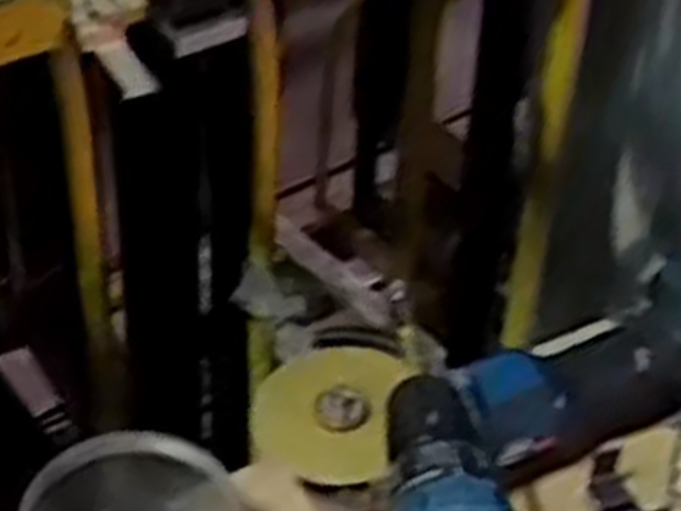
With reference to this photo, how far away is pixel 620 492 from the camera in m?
0.800

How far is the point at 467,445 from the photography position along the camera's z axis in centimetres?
55.2

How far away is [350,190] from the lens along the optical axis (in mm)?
2141

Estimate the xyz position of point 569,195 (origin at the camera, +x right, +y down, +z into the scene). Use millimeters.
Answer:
(214, -57, 1322)

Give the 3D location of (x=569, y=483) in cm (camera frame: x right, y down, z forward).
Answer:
(12.8, 13.0, 79.6)

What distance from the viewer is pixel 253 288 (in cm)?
100.9

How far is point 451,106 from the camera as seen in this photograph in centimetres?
217.8

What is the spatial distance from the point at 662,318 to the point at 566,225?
1.897ft

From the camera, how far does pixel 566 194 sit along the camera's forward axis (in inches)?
51.91

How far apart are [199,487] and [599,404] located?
0.237 m

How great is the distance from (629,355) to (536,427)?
7.1 cm

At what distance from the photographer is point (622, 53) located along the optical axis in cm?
92.2

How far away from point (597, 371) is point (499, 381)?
0.204 ft

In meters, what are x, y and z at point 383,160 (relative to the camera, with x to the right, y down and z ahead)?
(0.067, -0.153, 2.195)

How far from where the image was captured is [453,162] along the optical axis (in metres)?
2.276

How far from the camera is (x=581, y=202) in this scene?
133.0 cm
